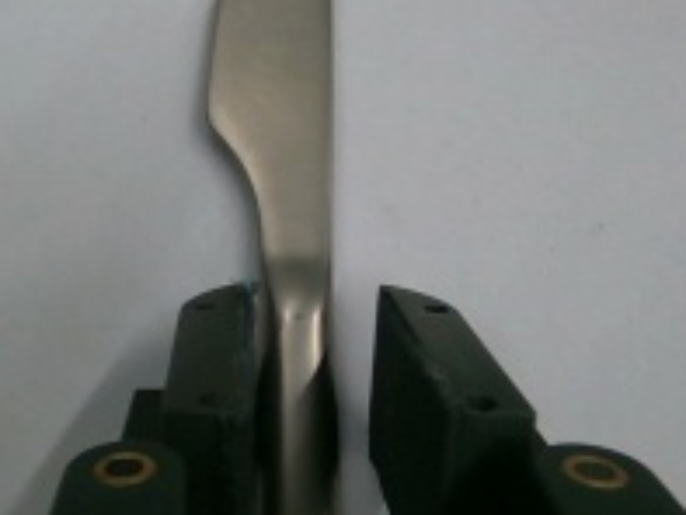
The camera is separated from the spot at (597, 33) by 0.150 m.
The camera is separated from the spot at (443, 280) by 0.125 m.
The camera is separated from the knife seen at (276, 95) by 0.124 m.
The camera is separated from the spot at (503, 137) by 0.138 m.
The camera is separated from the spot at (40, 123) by 0.123 m.
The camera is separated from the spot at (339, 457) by 0.095 m.
